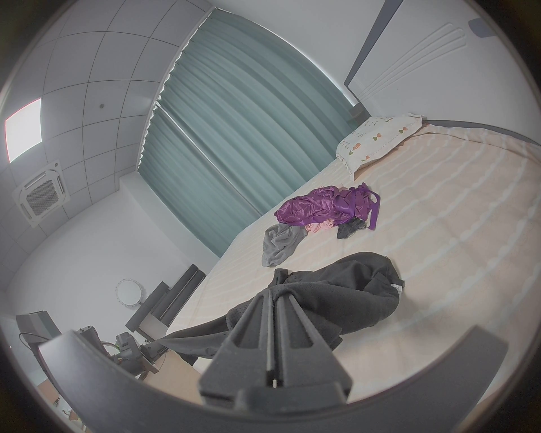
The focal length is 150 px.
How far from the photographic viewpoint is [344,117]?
1.195 m

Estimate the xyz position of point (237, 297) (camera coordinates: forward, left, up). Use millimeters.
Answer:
(577, 144, -352)

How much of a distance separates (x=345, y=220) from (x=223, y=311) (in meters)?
0.618

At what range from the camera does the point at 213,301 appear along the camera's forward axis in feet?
2.371

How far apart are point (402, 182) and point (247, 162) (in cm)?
164.3

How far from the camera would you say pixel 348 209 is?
1.369 ft

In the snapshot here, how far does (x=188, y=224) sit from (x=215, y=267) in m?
1.792

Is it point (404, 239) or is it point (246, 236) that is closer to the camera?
point (404, 239)

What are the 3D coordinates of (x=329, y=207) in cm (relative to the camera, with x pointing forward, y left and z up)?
(47.8, -20.3, 3.0)

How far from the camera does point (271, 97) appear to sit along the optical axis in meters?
1.273

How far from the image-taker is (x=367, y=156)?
1.846 feet

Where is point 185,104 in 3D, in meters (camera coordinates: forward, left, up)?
(1.507, 1.152, 1.534)

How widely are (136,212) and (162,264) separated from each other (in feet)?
3.871

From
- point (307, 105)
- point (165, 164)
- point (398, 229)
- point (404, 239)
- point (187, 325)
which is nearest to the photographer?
point (404, 239)

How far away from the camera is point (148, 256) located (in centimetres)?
220.7

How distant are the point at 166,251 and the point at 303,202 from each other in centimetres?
299.6

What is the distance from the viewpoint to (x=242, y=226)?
7.533 ft

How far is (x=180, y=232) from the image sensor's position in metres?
2.660

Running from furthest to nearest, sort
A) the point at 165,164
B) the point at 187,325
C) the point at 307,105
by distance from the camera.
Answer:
the point at 165,164 > the point at 307,105 > the point at 187,325

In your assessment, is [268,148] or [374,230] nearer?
[374,230]

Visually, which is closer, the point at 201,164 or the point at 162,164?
the point at 201,164

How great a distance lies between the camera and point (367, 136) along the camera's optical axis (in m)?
0.580

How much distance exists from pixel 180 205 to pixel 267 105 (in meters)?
2.269
